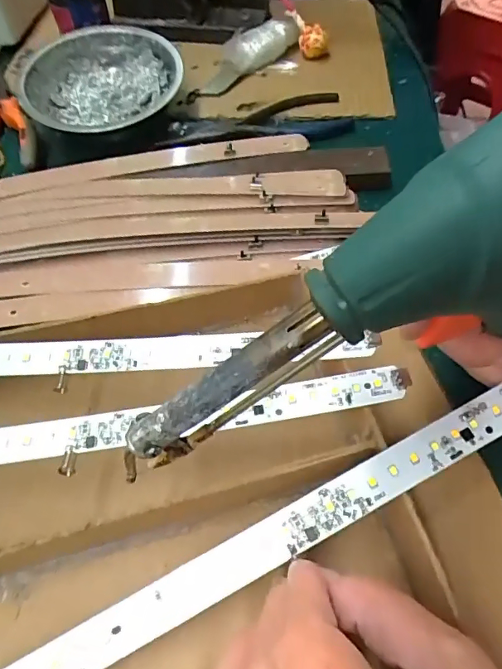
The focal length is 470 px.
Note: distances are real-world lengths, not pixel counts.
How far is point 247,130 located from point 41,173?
16.0 cm

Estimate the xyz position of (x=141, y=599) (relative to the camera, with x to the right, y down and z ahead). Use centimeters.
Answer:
(-4.3, 10.4, 18.4)

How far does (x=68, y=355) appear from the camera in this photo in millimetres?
231

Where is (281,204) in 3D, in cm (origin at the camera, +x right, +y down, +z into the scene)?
(2.0, -8.7, 30.9)

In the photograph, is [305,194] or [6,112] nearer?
[305,194]

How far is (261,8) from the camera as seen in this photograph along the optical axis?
463mm

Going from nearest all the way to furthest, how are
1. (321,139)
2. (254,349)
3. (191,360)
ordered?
(254,349) → (191,360) → (321,139)

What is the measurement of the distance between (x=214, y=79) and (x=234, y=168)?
146 mm

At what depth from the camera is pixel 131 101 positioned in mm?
386

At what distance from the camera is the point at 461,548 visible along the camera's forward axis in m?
0.212

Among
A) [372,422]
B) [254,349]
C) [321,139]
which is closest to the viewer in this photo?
[254,349]

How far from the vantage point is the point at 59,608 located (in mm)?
202

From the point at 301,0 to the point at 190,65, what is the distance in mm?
129

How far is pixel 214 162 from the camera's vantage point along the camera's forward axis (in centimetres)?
33.8

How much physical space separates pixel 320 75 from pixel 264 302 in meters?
0.258

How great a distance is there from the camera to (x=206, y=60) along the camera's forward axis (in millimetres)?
426

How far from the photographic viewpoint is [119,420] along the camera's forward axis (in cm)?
21.2

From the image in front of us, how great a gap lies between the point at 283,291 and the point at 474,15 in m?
1.218

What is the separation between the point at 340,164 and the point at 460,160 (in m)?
0.227

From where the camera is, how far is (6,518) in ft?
0.718

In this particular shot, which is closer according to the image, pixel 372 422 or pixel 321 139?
pixel 372 422

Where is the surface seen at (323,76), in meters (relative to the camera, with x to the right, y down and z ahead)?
(0.064, -0.227, 0.408)

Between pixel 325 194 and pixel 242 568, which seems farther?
pixel 325 194
